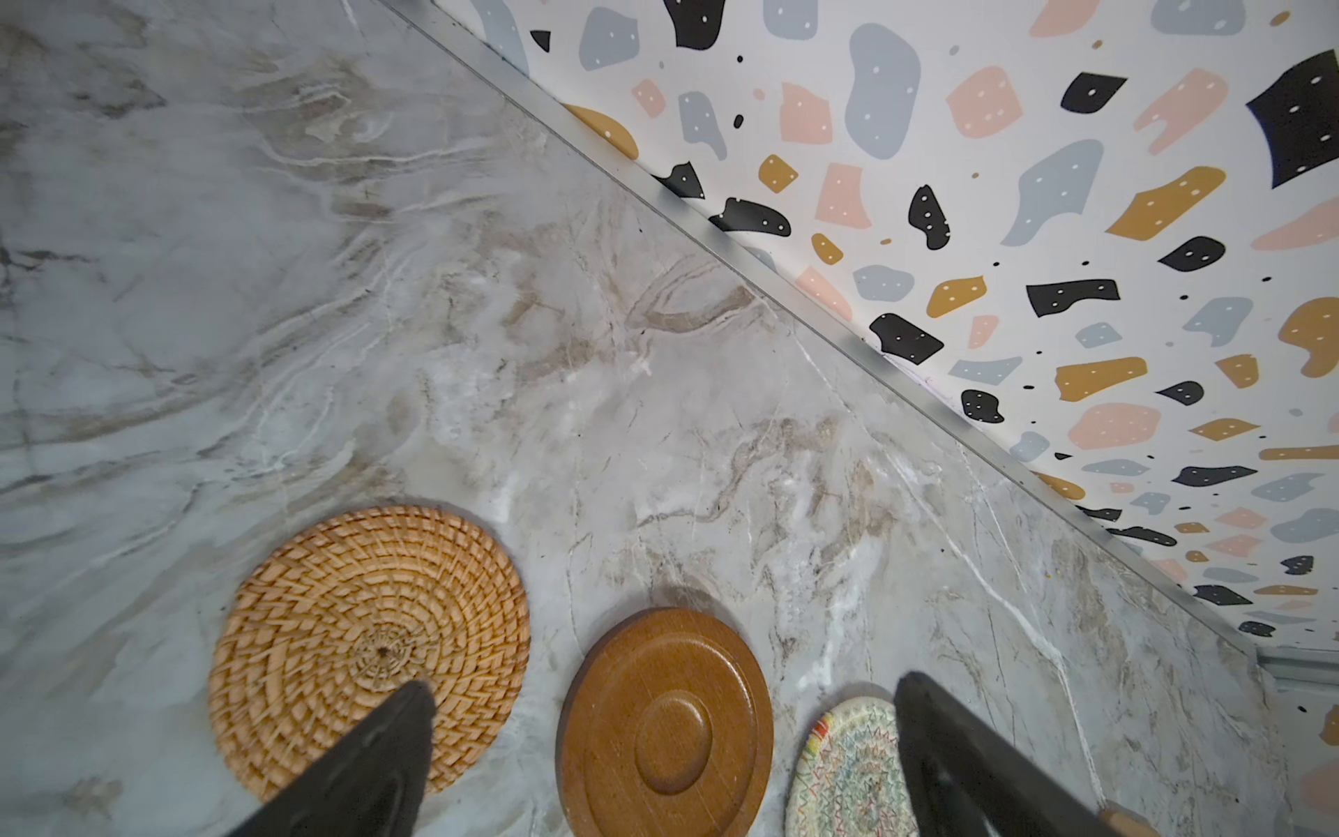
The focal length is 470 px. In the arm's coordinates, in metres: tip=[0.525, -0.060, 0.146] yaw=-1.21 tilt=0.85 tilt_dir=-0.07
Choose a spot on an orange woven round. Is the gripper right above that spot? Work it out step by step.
Orange woven round: pixel (370, 646)
Going straight down, the gripper lands at: (529, 648)
Error right in the picture ≈ -0.061 m
Error up in the picture ≈ 0.004 m
Picture right, in the arm's axes = (cos(yaw), sin(yaw)) = (cos(-1.21), sin(-1.21)) = (0.353, -0.936)
Picture up, in the arm's axes = (-sin(yaw), cos(yaw)) = (0.936, 0.353)
Move = error right * picture right + error up * picture up = -0.061 * (0.353, -0.936) + 0.004 * (0.936, 0.353) = (-0.018, 0.059) m
Goal = tip + move = (0.525, -0.060) + (-0.018, 0.059) = (0.507, -0.001) m
Distance to move = sqrt((-0.018)^2 + 0.059^2) = 0.062 m
Lined up (within 0.02 m)? 0.062 >= 0.02, so no
